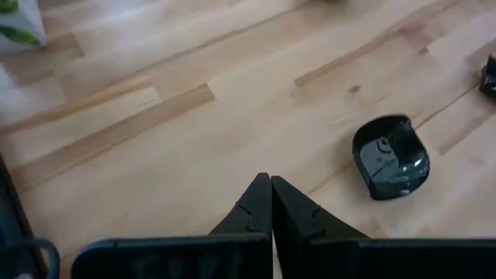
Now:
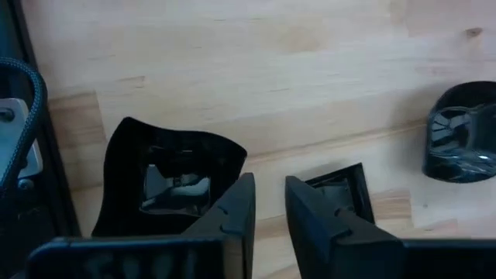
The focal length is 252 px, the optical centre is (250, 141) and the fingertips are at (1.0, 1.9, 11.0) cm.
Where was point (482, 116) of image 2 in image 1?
[391, 141]
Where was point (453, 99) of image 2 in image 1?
[367, 135]
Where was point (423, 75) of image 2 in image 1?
[337, 128]
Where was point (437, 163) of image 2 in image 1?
[382, 186]
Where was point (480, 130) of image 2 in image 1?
[397, 150]
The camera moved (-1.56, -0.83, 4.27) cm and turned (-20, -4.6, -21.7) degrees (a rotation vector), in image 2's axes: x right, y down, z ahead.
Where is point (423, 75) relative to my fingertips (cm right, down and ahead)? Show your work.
Match in image 1: (337, 128)
Lens distortion: small
Corrected for the turn = (337, 128) rotated by (20, 4.6, 21.7) degrees = (382, 77)
Disparity in x = 382 - 423 = -41 px
Pixels from centre = 382 - 250 = 132 px
Depth = (focal length * move right - pixels from centre * move ahead) / disparity = (252 * (-1.56) - 132 * 4.27) / (-41) = (-393.12 - 563.64) / (-41) = -956.76 / (-41) = 23.3 cm
Right of the camera: about 16.3 cm
Down from the camera: about -6.2 cm
From the fingertips = (right, down, depth) - fingertips = (16.3, -6.2, 23.3) - (1.0, 1.9, 11.0) = (15.3, -8.1, 12.3) cm
Would closing now pinch that exact spot? no
